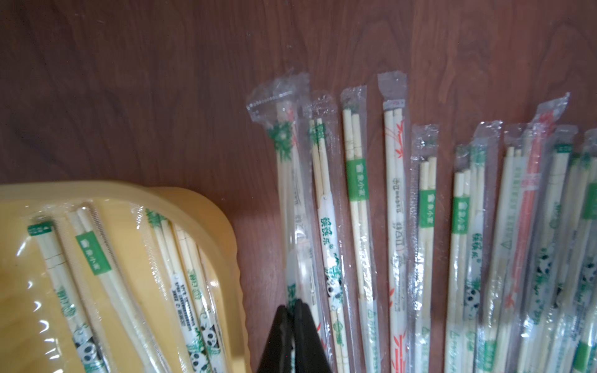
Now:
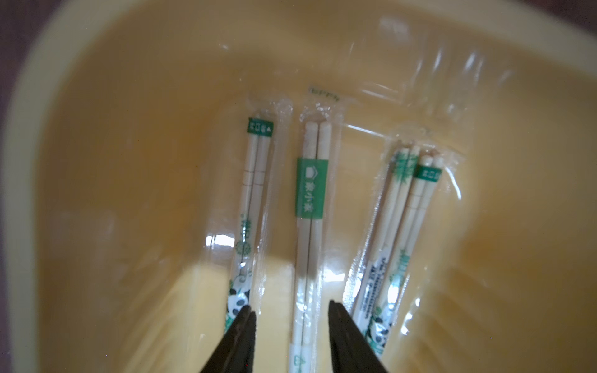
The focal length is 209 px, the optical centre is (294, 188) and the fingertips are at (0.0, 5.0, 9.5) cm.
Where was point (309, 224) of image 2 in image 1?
[106, 277]
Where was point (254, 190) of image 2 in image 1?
[57, 269]
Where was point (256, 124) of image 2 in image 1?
[33, 229]
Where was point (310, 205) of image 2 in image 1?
[96, 264]
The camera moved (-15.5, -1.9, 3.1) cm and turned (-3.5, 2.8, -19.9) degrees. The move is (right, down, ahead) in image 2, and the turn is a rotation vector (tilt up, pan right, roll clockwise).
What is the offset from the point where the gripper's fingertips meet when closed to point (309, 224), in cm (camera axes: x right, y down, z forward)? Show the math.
Same point in image 1: (106, 277)
Lens distortion: small
Corrected for the turn = (106, 277) rotated by (3.5, -2.8, 19.9) degrees = (72, 194)
Shift in x = 72 - 309 = -237 px
Pixels from centre = 72 - 294 = -222 px
Depth = (focal length * move right - pixels from centre * move ahead) / shift = (209 * (-15.5) - (-222) * 3.1) / (-237) = (-3239.5 - (-688.2)) / (-237) = -2551.3 / (-237) = 10.8 cm
Right of the camera: about 0.7 cm
Down from the camera: about 1.7 cm
From the fingertips = (right, down, depth) - fingertips = (0.7, 1.7, 10.8) - (0.0, 5.0, 9.5) = (0.7, -3.3, 1.3) cm
Between the fingers? no
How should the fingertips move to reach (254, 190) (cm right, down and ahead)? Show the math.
Same point in image 1: (57, 269)
Lens distortion: small
Corrected for the turn = (57, 269) rotated by (3.5, -2.8, 19.9) degrees = (23, 169)
Shift in x = 23 - 254 = -231 px
Pixels from centre = 23 - 294 = -271 px
Depth = (focal length * move right - pixels from centre * move ahead) / shift = (209 * (-15.5) - (-271) * 3.1) / (-231) = (-3239.5 - (-840.1)) / (-231) = -2399.4 / (-231) = 10.4 cm
Right of the camera = (x - centre x) * depth / focal length = (254 - 294) * 10.4 / 209 = -2.0 cm
Down from the camera = (y - centre y) * depth / focal length = (190 - 188) * 10.4 / 209 = 0.1 cm
From the fingertips = (right, down, depth) - fingertips = (-2.0, 0.1, 10.4) - (0.0, 5.0, 9.5) = (-2.0, -4.9, 0.9) cm
Between the fingers? no
